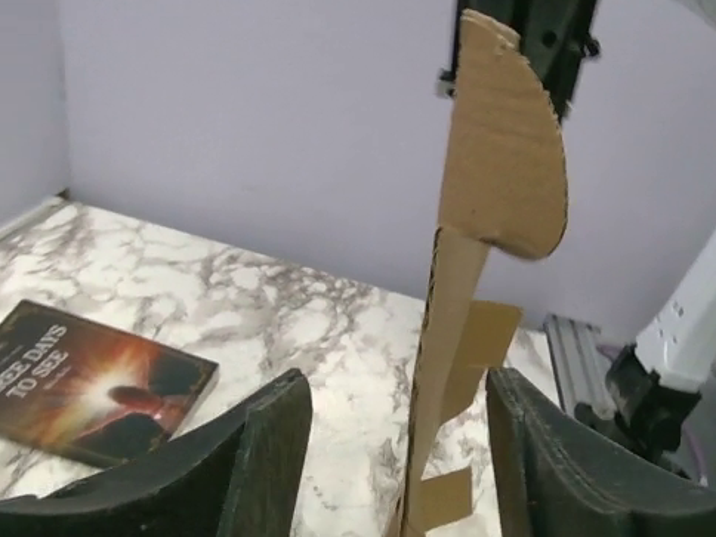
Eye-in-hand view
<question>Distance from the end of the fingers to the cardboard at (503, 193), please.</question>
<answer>The distance from the fingertips to the cardboard at (503, 193) is 2.3 inches.</answer>
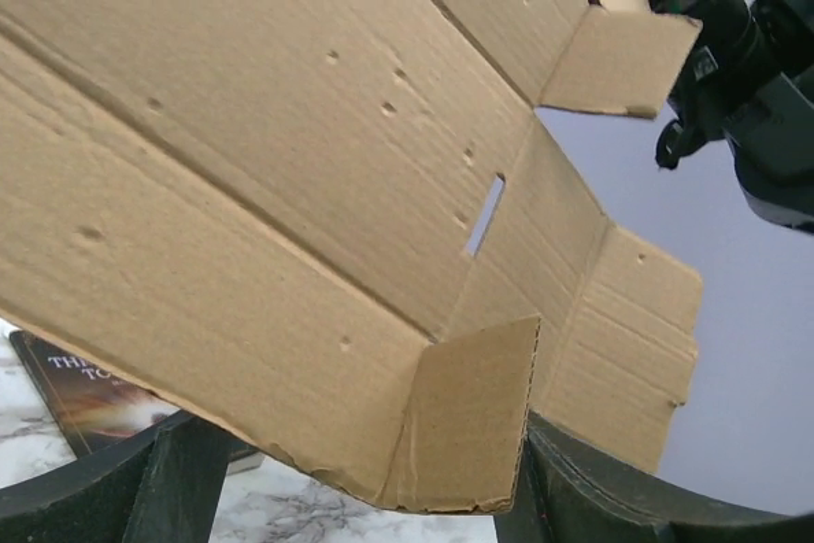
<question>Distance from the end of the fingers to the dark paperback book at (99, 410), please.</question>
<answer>The distance from the fingertips to the dark paperback book at (99, 410) is 14.7 inches.</answer>
